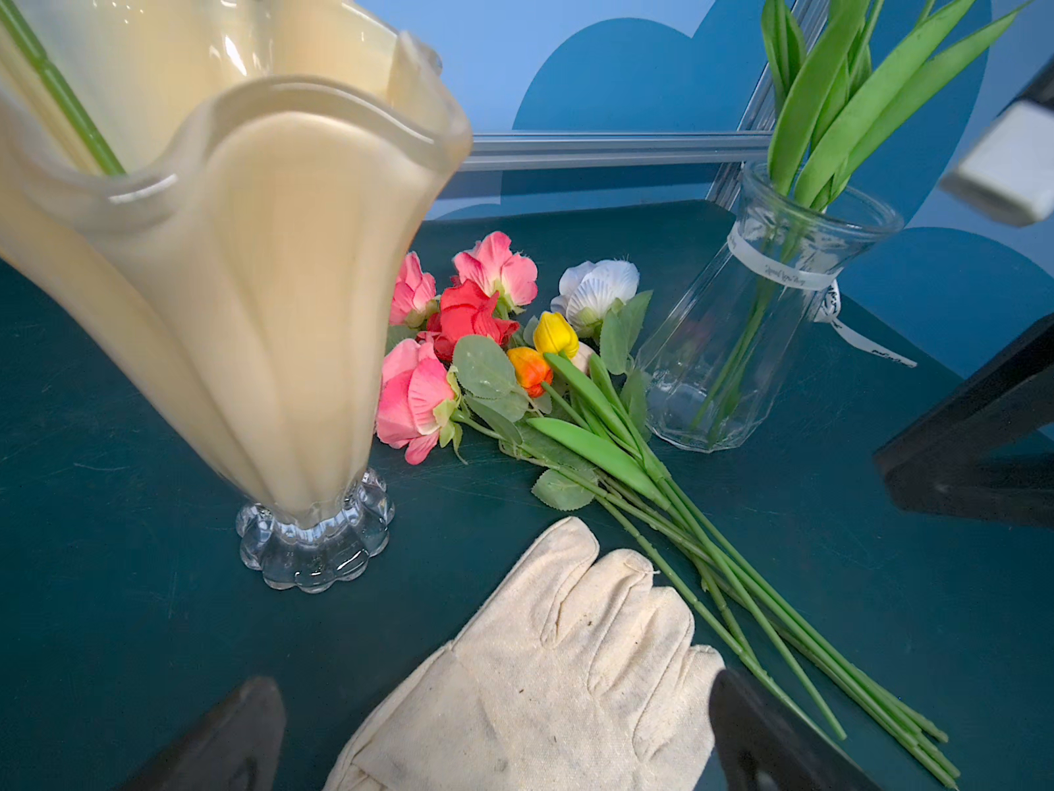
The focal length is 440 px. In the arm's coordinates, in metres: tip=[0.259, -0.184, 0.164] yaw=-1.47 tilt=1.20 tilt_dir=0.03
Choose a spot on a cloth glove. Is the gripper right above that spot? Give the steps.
Cloth glove: at (560, 699)
Where the gripper would land: (447, 763)
Offset right in the image ≈ 0.057 m
Offset up in the image ≈ 0.026 m
Image right, in the arm's axes = (cos(yaw), sin(yaw)) = (cos(-1.47), sin(-1.47)) = (0.101, -0.995)
Image up, in the arm's axes = (-sin(yaw), cos(yaw)) = (0.995, 0.101)
Move = offset right × image right + offset up × image up = 0.057 × (0.101, -0.995) + 0.026 × (0.995, 0.101) = (0.032, -0.054) m
Target = tip + move = (0.259, -0.184) + (0.032, -0.054) = (0.291, -0.238) m
Length of the move = √(0.032² + (-0.054)²) = 0.063 m
Lined up (within 0.02 m)? 0.063 ≥ 0.02, so no
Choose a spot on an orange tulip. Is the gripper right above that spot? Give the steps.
Orange tulip: at (533, 372)
Where the gripper would land: (447, 763)
Offset right in the image ≈ 0.048 m
Offset up in the image ≈ 0.223 m
Image right, in the arm's axes = (cos(yaw), sin(yaw)) = (cos(-1.47), sin(-1.47)) = (0.101, -0.995)
Image up, in the arm's axes = (-sin(yaw), cos(yaw)) = (0.995, 0.101)
Move = offset right × image right + offset up × image up = 0.048 × (0.101, -0.995) + 0.223 × (0.995, 0.101) = (0.227, -0.025) m
Target = tip + move = (0.259, -0.184) + (0.227, -0.025) = (0.486, -0.209) m
Length of the move = √(0.227² + (-0.025)²) = 0.228 m
Lined up (within 0.02 m)? 0.228 ≥ 0.02, so no
